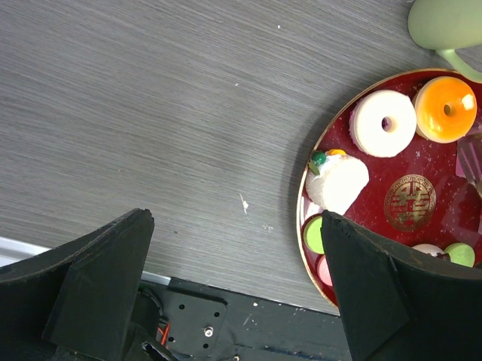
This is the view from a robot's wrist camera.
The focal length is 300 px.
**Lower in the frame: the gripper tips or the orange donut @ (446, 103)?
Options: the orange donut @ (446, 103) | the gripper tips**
the gripper tips

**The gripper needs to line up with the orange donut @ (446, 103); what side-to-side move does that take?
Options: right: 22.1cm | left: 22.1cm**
right: 22.1cm

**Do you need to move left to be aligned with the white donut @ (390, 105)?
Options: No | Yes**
No

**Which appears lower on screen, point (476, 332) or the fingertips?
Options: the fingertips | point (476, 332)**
point (476, 332)

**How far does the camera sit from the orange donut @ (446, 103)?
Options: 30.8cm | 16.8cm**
30.8cm

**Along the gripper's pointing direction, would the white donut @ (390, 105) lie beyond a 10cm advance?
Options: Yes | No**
Yes

